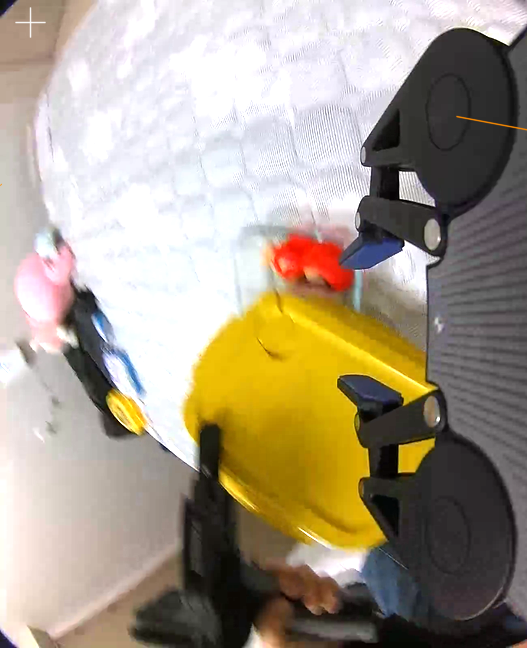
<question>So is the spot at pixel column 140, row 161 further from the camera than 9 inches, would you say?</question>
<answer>yes</answer>
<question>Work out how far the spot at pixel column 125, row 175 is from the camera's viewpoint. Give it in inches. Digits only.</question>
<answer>18.3</answer>
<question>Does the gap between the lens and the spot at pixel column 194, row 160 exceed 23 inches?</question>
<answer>no</answer>
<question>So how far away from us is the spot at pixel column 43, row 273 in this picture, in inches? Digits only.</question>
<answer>31.2</answer>
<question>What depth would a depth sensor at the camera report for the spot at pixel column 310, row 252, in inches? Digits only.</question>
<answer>10.5</answer>
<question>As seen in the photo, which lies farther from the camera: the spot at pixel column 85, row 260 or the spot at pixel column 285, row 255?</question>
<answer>spot at pixel column 85, row 260</answer>
